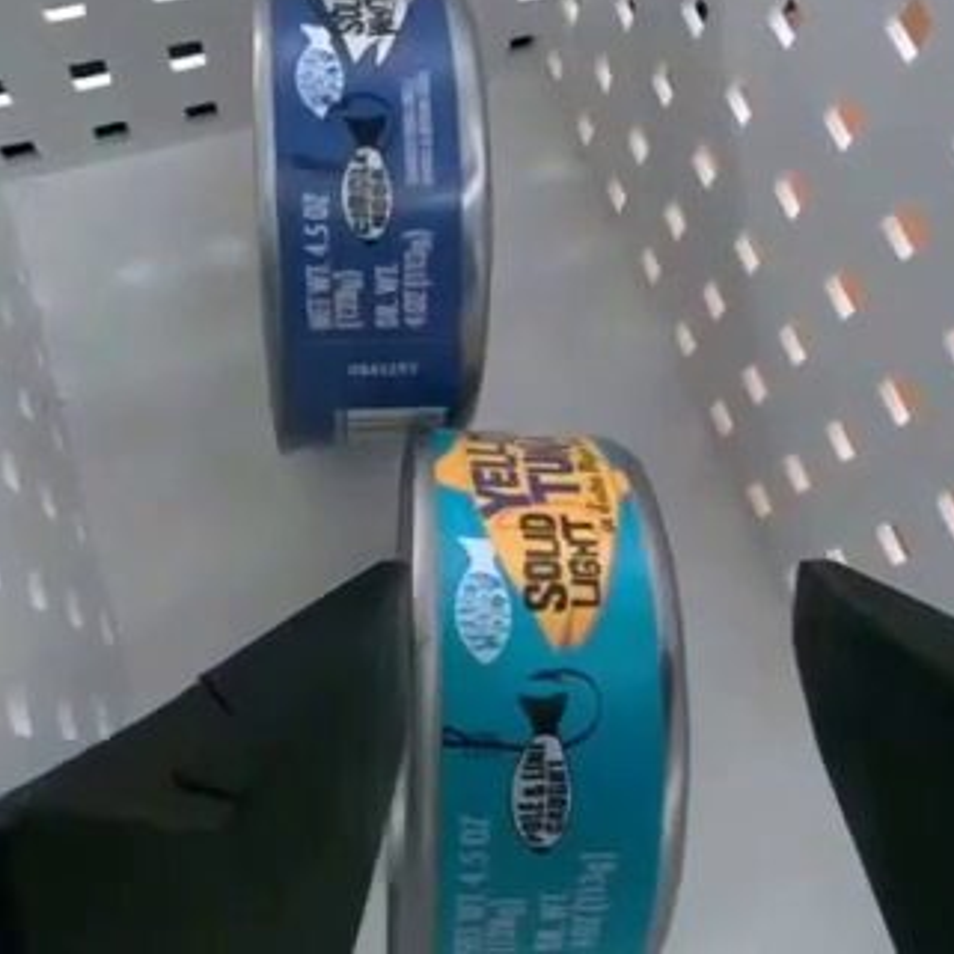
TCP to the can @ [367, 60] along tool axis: 6 cm
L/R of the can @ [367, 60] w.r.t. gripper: left
